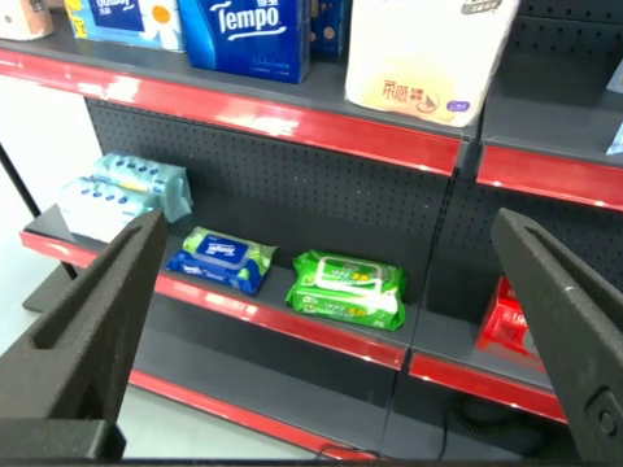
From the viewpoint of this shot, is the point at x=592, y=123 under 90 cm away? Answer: yes
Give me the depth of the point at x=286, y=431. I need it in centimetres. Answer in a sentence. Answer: The estimated depth of the point at x=286, y=431 from the camera is 93.1 cm.
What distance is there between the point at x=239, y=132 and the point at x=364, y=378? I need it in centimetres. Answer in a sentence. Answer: The actual distance between the point at x=239, y=132 and the point at x=364, y=378 is close to 63.6 cm.
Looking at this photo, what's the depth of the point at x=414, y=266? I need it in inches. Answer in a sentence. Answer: The z-distance from the camera to the point at x=414, y=266 is 32.0 in.
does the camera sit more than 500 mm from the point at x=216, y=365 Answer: yes
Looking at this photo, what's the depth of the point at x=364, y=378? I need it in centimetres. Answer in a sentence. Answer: The camera sees the point at x=364, y=378 at a depth of 101.6 cm.
